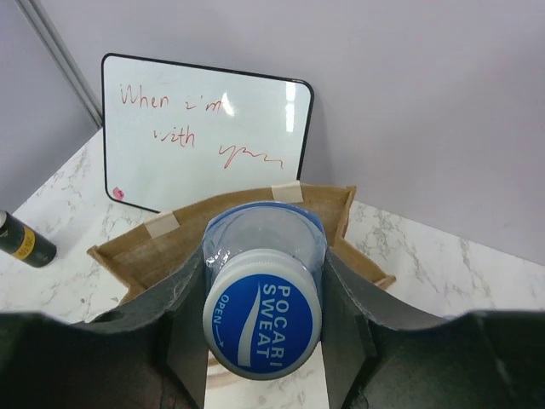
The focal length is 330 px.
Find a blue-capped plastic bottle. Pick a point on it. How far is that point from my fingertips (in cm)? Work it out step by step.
Where the fingertips would meet: at (266, 252), depth ≈ 14.9 cm
Blue-capped plastic bottle: at (264, 247), depth ≈ 11.2 cm
Ahead = object depth - fingertip depth = 11.2 - 14.9 = -3.7 cm
Right of the fingertips ≈ 0.0 cm
Down from the fingertips ≈ -0.7 cm
Total distance = √(ahead² + right² + down²) = √((-3.7)² + 0.0² + (-0.7)²) = 3.8 cm
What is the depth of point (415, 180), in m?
0.60
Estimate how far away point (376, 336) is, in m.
0.06
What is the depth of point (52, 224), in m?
0.72
